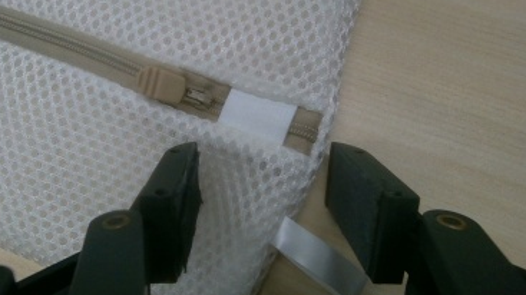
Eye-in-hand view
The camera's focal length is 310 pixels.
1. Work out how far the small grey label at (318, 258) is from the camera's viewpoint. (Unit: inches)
3.7 in from the camera.
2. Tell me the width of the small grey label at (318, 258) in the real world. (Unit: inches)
Roughly 0.4 in.
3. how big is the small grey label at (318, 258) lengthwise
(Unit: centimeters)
About 3.0 cm, I think.
